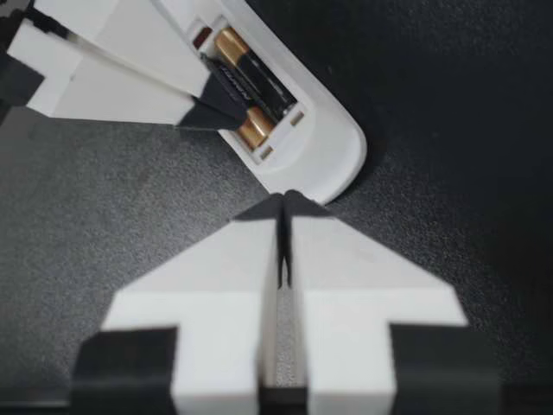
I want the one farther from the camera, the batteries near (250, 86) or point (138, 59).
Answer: the batteries near (250, 86)
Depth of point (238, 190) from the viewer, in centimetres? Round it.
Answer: ~27 cm
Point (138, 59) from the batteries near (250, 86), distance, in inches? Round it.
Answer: ~3 in
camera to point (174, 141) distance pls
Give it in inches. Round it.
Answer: ~11 in
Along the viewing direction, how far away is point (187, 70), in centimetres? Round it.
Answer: ~18 cm
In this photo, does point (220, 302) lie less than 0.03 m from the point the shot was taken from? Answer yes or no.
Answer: no
